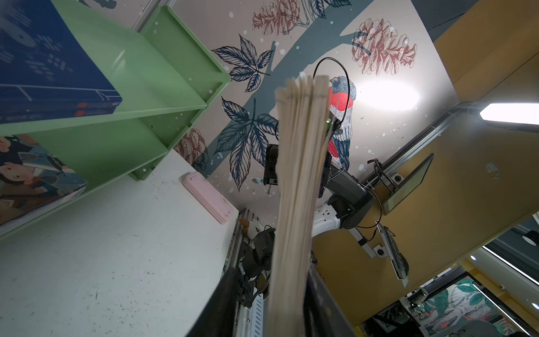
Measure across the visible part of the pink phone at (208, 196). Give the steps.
Physical size ≈ 20.0 cm
Edge pixels: (188, 175), (229, 217)
Apparent size = √((229 - 188)² + (217 - 175)²) = 59 px
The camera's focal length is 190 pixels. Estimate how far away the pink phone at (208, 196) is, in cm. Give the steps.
Distance = focal length · physical size / apparent size = 190 · 20.0 / 59 = 64.4 cm
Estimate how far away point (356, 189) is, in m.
0.495
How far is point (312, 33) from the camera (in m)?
0.663
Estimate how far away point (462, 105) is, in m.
0.711
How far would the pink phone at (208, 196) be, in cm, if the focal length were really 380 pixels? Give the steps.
Distance = focal length · physical size / apparent size = 380 · 20.0 / 59 = 128.8 cm
